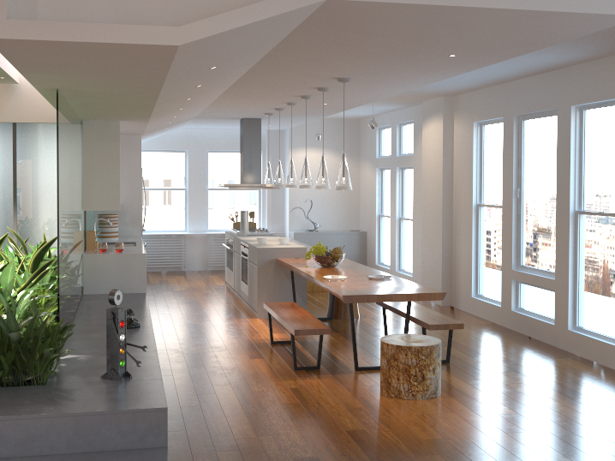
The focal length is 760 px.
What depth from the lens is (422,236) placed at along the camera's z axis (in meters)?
10.5

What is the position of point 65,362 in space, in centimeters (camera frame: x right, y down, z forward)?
(-165, 90, 518)

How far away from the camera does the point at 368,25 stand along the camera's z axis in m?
4.39

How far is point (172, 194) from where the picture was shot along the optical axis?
44.4 ft

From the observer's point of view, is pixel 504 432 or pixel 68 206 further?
pixel 68 206

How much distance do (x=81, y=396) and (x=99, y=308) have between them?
304 cm

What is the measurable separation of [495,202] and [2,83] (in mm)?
5831

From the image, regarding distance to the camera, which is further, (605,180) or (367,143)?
(367,143)

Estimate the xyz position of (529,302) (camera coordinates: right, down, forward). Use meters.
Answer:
(2.36, 0.76, 8.18)

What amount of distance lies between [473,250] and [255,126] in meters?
3.70

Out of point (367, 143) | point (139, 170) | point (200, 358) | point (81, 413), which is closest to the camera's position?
point (81, 413)

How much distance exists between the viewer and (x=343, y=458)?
14.8ft

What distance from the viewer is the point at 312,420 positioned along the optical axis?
17.0 feet

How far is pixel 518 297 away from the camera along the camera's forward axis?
8372 millimetres

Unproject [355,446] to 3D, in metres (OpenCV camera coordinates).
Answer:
(0.29, 1.31, 4.71)

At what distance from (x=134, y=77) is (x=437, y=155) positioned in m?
5.94

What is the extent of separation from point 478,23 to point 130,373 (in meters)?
3.05

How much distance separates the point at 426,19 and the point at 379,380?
123 inches

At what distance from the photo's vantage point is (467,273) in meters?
9.46

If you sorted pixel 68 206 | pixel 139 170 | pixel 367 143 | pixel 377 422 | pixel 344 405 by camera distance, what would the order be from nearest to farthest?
1. pixel 377 422
2. pixel 344 405
3. pixel 68 206
4. pixel 139 170
5. pixel 367 143

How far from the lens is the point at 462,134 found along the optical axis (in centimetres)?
953

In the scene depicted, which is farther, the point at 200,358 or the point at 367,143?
the point at 367,143

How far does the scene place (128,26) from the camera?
3.53 meters
